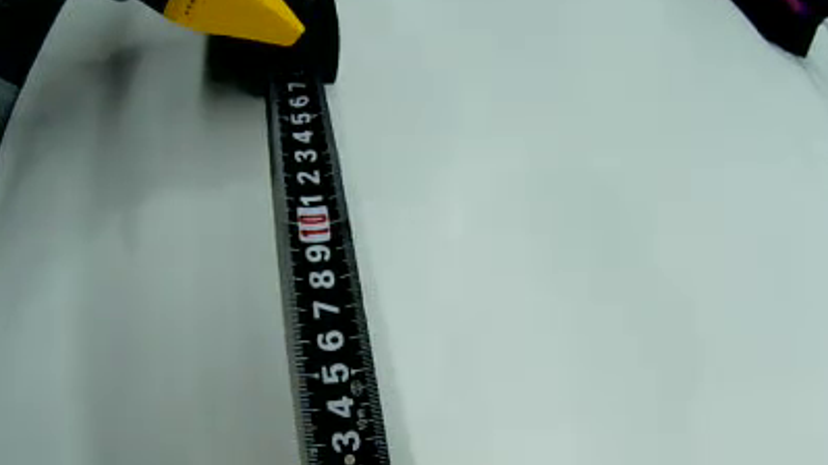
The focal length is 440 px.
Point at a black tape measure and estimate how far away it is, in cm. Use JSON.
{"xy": [343, 434], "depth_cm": 11.4}
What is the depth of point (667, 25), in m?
0.191
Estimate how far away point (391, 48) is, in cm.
18.3
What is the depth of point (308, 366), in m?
0.121
